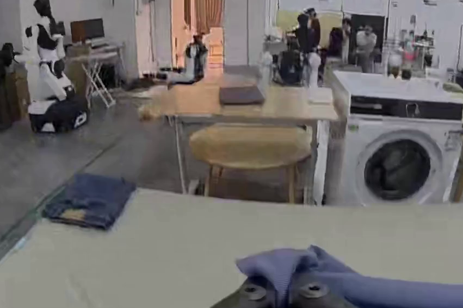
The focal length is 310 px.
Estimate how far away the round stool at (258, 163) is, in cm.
166.1
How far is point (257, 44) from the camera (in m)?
6.004
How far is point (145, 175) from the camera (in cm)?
225.8
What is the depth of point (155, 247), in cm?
75.7
